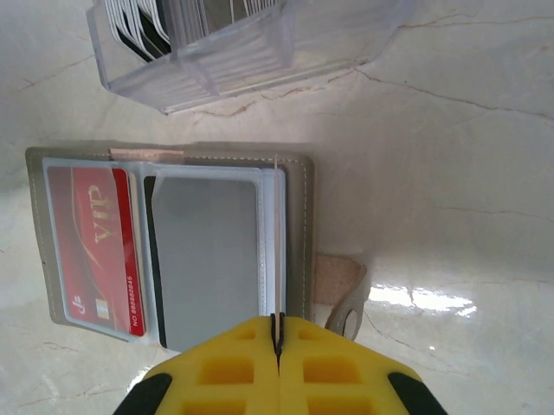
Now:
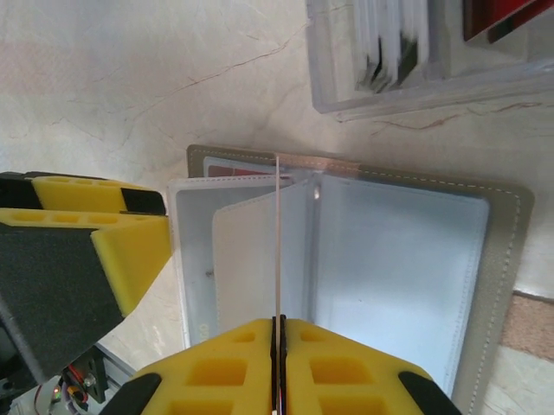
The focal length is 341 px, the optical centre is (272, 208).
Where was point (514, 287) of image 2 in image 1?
[316, 247]
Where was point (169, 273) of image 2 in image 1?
[23, 294]
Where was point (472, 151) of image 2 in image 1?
[270, 132]
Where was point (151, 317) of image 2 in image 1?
[6, 351]
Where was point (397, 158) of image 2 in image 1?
[216, 144]
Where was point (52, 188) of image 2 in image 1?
out of view
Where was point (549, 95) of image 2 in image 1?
[314, 81]
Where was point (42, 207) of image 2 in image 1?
out of view
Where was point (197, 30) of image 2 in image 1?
[28, 30]
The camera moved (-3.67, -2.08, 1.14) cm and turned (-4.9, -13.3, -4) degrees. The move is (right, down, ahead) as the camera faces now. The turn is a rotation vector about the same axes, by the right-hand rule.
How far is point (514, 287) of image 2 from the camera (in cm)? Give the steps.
In image 1: (316, 247)
Lens distortion: small
With the camera's turn undone = (316, 247) rotated by (4.9, 13.3, 4) degrees = (398, 225)
Disparity in x = 398 − 514 = -116 px
Pixels from centre = 398 − 272 = 126 px
Depth = (focal length × move right − pixels from centre × move ahead) ÷ disparity = (341 × (-3.67) − 126 × 1.14) ÷ (-116) = (-1251.47 − 143.64) ÷ (-116) = -1395.11 ÷ (-116) = 12.0 cm
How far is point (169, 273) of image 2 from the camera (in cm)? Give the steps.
In image 1: (23, 294)
Lens distortion: small
With the camera's turn undone = (23, 294) rotated by (4.9, 13.3, 4) degrees = (127, 242)
Disparity in x = 127 − 169 = -42 px
Pixels from centre = 127 − 272 = -145 px
Depth = (focal length × move right − pixels from centre × move ahead) ÷ disparity = (341 × (-3.67) − (-145) × 1.14) ÷ (-42) = (-1251.47 − (-165.3)) ÷ (-42) = -1086.17 ÷ (-42) = 25.9 cm
